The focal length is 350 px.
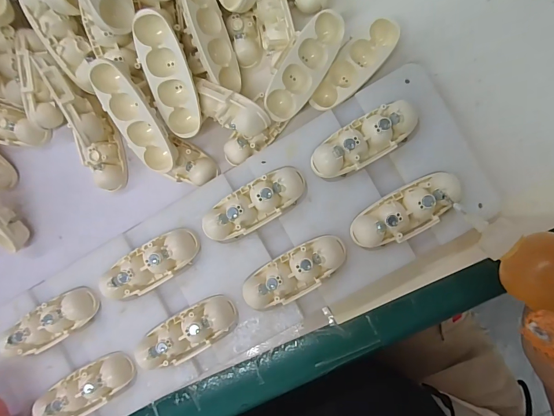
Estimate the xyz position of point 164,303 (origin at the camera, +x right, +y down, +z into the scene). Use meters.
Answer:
(-0.069, 0.059, 0.223)

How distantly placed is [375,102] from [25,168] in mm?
240

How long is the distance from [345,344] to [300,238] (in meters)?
0.089

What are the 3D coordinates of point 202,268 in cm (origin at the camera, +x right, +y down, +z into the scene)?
(-4.5, 3.7, 21.6)

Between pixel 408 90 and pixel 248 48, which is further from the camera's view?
pixel 248 48

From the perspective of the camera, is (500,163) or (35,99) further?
(35,99)

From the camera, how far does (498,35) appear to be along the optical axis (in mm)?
203

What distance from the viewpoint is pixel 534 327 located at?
139mm

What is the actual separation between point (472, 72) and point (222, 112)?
0.502ft

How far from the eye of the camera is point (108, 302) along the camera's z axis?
8.85 inches

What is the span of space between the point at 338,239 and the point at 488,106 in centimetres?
12.3

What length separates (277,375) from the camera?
236 millimetres

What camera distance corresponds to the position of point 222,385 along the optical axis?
236 mm

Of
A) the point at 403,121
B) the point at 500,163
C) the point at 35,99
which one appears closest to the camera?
the point at 403,121

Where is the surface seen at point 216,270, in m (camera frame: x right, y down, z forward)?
(-0.036, 0.037, 0.214)

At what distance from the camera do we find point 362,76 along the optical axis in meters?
0.198

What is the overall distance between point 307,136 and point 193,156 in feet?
0.248

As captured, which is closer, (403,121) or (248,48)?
(403,121)

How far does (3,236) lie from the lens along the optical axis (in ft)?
0.783

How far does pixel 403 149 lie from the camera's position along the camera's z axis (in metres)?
0.196

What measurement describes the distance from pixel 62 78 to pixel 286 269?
170 mm

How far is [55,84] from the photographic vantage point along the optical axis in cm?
21.1

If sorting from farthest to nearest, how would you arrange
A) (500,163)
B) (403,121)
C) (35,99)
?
(35,99)
(500,163)
(403,121)
